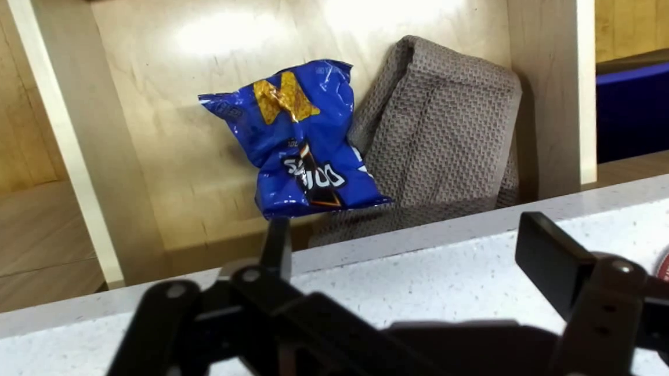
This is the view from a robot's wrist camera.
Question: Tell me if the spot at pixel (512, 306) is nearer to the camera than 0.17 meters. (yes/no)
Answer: no

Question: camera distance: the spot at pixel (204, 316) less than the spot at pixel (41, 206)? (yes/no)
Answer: yes

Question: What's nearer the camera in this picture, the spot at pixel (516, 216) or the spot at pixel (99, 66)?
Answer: spot at pixel (516, 216)

